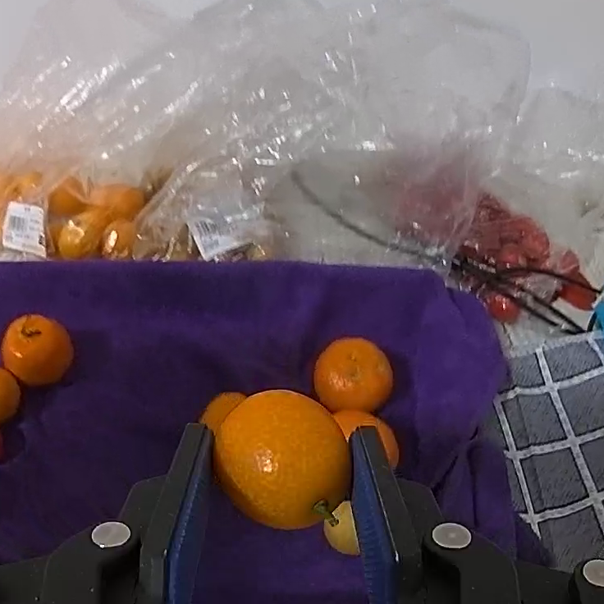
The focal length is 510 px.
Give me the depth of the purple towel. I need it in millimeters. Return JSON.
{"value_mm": 306}
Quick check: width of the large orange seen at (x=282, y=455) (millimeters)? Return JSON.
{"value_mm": 31}
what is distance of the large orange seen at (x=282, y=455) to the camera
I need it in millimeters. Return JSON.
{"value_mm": 103}
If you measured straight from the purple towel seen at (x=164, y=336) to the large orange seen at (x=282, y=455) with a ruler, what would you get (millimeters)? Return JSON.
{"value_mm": 216}
